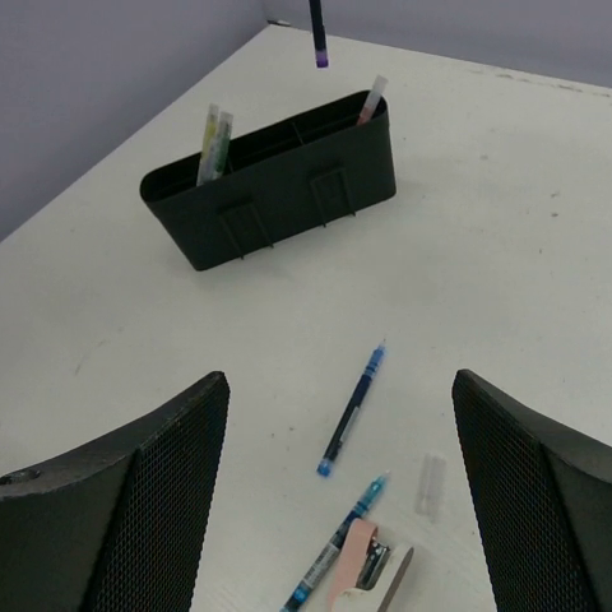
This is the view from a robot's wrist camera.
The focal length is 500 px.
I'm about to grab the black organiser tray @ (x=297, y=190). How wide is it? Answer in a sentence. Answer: From the image, the width of the black organiser tray @ (x=297, y=190) is estimated at 10.5 centimetres.
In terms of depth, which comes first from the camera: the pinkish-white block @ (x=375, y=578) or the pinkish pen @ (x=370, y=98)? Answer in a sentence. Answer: Between the pinkish pen @ (x=370, y=98) and the pinkish-white block @ (x=375, y=578), the nearer to the camera turns out to be the pinkish-white block.
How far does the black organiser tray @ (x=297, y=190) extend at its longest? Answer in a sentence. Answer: The actual length of the black organiser tray @ (x=297, y=190) is close to 22.7 centimetres.
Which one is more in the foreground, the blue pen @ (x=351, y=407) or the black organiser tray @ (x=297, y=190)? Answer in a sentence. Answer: Comparing how far the blue pen @ (x=351, y=407) and the black organiser tray @ (x=297, y=190) are from the camera, the nearer is the blue pen.
